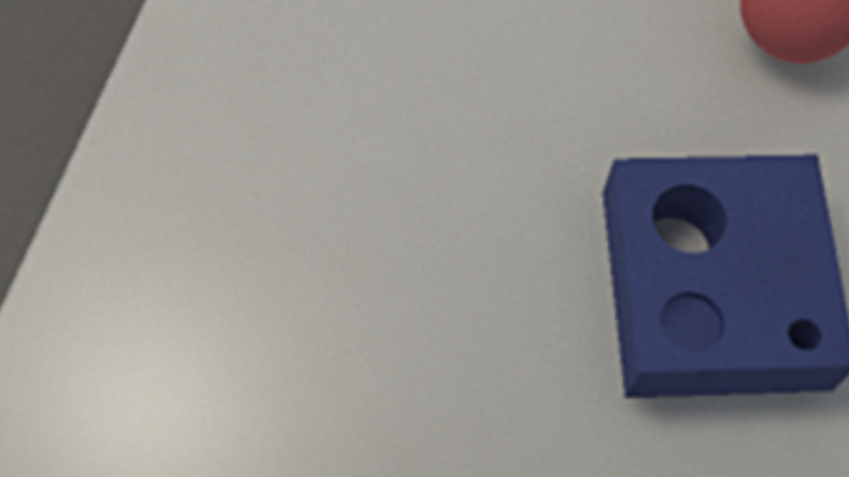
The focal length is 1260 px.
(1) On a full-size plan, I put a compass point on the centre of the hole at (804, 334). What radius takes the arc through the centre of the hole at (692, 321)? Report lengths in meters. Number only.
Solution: 0.033
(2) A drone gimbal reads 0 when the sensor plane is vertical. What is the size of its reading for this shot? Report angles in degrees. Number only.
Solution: 65
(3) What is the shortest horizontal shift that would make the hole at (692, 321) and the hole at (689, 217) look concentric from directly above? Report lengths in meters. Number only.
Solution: 0.034
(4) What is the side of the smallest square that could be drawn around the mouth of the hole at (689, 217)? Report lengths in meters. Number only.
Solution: 0.023
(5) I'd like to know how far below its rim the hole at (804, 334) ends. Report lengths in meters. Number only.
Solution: 0.018
